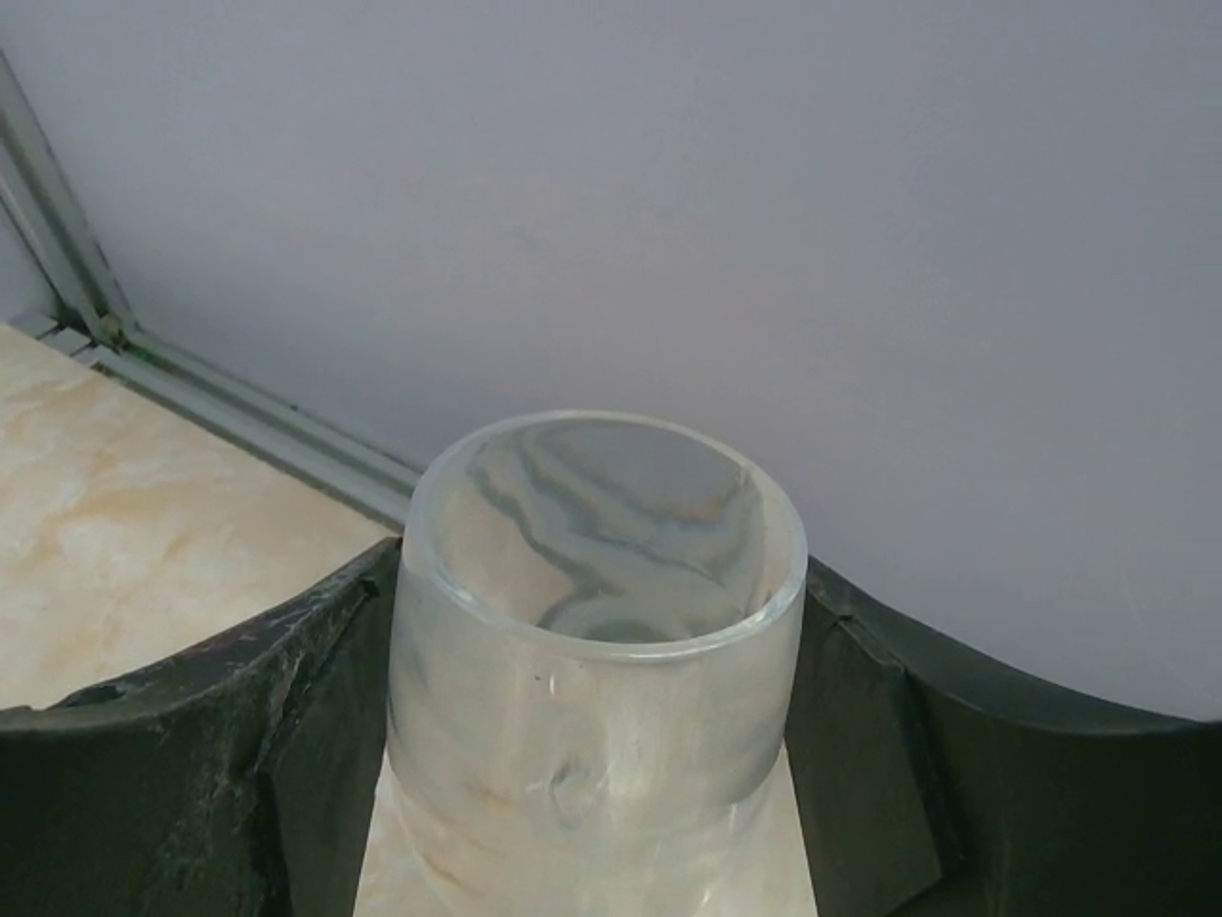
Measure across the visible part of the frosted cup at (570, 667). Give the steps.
True size ≈ 6.4 cm
Opposite edges: (391, 654), (789, 683)
Size in pixels = √((789 − 391)² + (683 − 654)²) = 399 px
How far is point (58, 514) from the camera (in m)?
0.36
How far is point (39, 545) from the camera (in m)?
0.34
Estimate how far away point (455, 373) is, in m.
0.37
